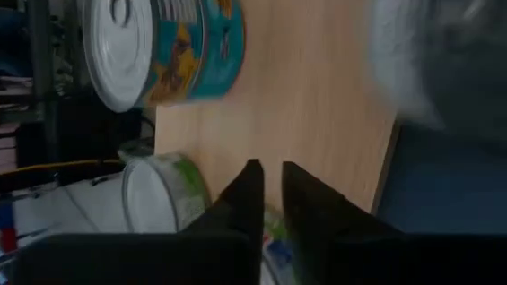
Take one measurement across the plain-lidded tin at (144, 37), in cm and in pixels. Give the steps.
True size ≈ 10.3 cm
Endpoints: (84, 37), (243, 37)
Size in pixels = 243 − 84 = 159 px
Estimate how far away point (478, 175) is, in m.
0.141
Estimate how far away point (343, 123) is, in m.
0.141
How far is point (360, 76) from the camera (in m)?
0.133
